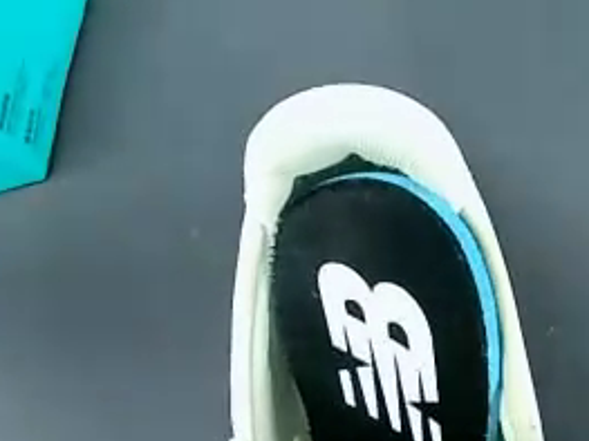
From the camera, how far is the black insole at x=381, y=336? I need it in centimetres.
Around 10.6 cm.
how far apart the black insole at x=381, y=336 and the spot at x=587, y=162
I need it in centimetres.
Around 15.1 cm.
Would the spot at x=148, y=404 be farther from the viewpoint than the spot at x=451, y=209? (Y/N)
Y.
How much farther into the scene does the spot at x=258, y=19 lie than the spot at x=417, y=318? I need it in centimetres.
Around 13.9 cm.
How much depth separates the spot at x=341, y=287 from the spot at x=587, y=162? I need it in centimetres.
Around 7.8 cm.
